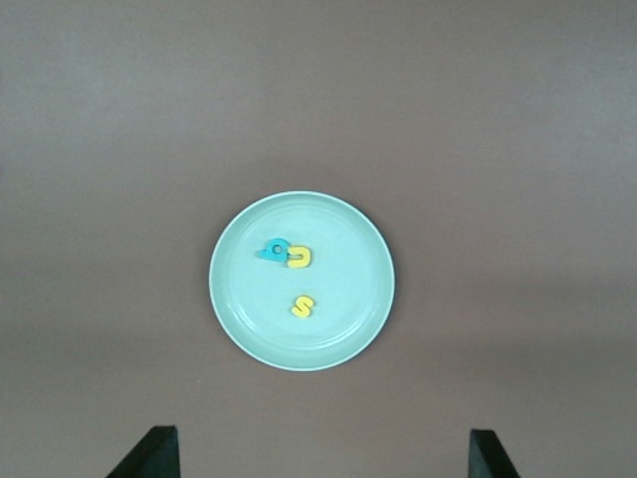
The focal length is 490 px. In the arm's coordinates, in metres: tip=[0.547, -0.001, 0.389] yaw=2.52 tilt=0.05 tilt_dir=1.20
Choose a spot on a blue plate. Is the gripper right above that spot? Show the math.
Blue plate: pixel (348, 278)
Going straight down, the gripper lands at: (343, 257)
Error right in the picture ≈ 0.005 m
Error up in the picture ≈ -0.024 m
Picture right, in the arm's axes = (cos(yaw), sin(yaw)) = (cos(2.52), sin(2.52)) = (-0.813, 0.582)
Picture up, in the arm's axes = (-sin(yaw), cos(yaw)) = (-0.582, -0.813)
Move = error right × picture right + error up × picture up = 0.005 × (-0.813, 0.582) + (-0.024) × (-0.582, -0.813) = (0.010, 0.022) m
New position = tip + move = (0.547, -0.001) + (0.010, 0.022) = (0.557, 0.021) m
Distance to move = √(0.010² + 0.022²) = 0.024 m
Lined up (within 0.02 m)? 0.024 ≥ 0.02, so no
